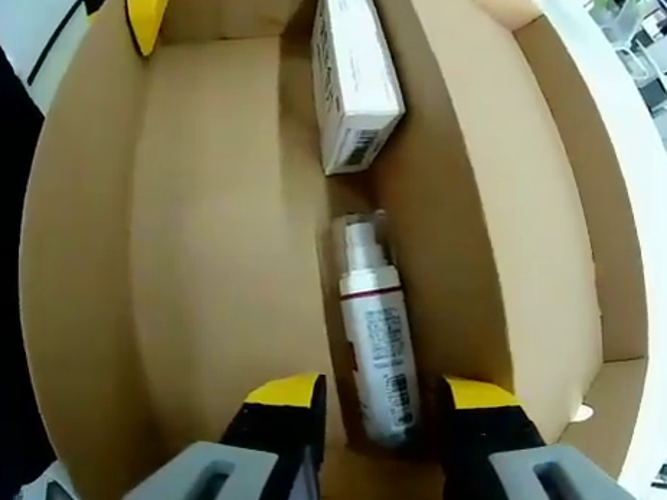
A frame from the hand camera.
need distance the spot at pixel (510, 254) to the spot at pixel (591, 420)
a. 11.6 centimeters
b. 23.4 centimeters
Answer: a. 11.6 centimeters
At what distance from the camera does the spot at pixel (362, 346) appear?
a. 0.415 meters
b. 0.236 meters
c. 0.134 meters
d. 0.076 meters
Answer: c. 0.134 meters
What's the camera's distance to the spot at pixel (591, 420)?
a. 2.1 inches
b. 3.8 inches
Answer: b. 3.8 inches
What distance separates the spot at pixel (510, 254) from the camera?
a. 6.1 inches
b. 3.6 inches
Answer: b. 3.6 inches
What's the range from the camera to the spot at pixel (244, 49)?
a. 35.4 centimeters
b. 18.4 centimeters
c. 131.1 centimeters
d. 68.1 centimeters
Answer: b. 18.4 centimeters
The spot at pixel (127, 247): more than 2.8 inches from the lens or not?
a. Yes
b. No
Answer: a. Yes
